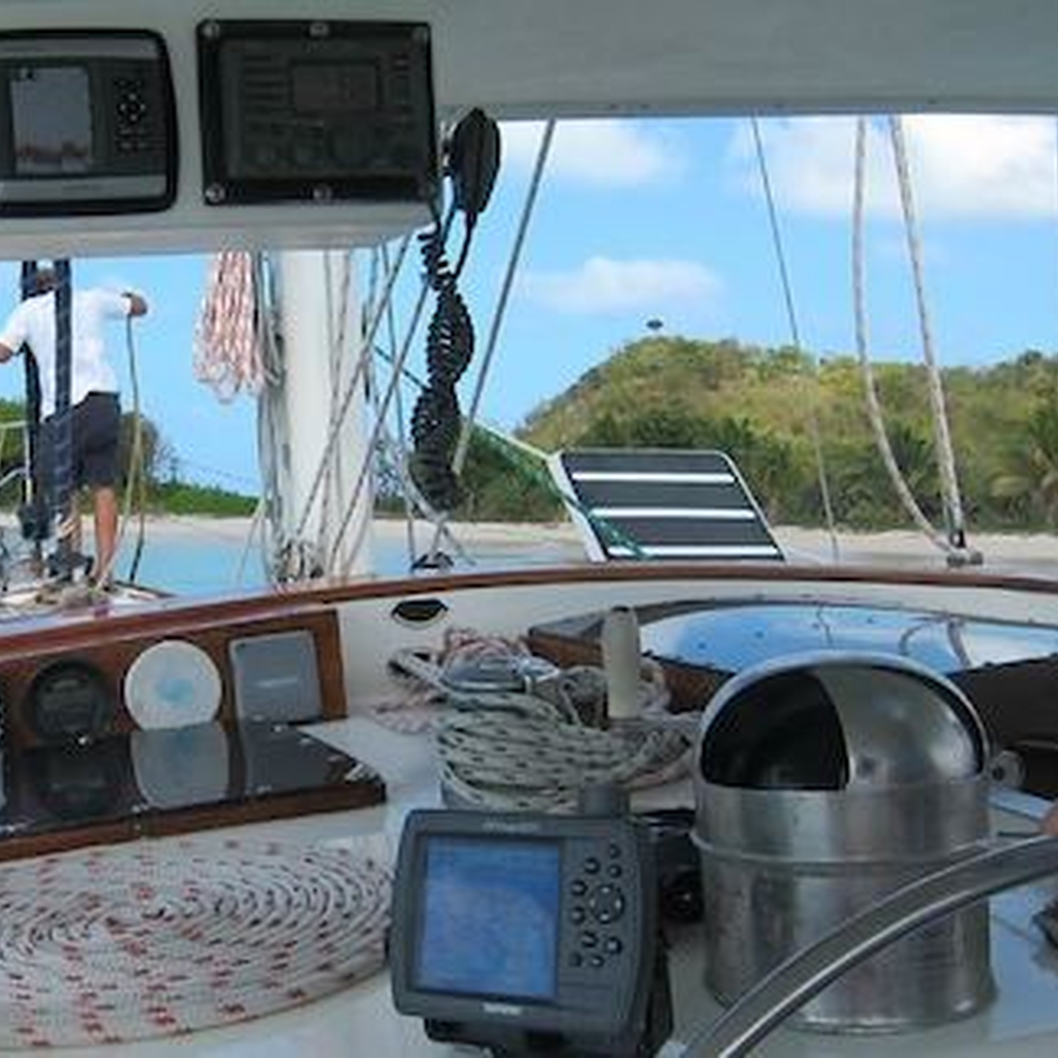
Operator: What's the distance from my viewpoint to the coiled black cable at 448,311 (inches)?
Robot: 105 inches
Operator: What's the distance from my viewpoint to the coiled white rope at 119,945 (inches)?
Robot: 92 inches
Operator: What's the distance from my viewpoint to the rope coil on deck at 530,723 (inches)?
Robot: 102 inches
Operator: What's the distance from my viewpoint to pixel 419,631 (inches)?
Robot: 143 inches
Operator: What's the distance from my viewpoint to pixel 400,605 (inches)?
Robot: 144 inches
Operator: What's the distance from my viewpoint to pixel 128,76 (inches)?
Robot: 95 inches
